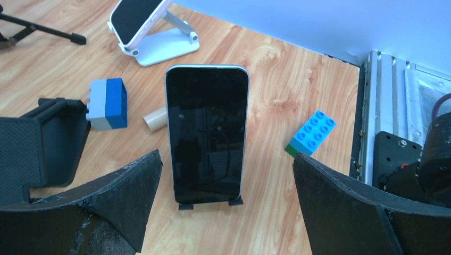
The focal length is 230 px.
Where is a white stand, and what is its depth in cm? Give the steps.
Position in the image: (168, 44)
Edges: (137, 61), (188, 25)
Apparent span = √((188 − 137)² + (61 − 25)²) = 62 px
Actual span ≈ 10.4 cm
Distance from the camera = focal length × actual span / apparent span = 230 × 10.4 / 62 = 38.6 cm
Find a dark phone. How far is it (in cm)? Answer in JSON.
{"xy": [207, 88], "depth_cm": 19.4}
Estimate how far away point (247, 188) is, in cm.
29.0
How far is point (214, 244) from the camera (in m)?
0.25
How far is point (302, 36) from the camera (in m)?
0.51
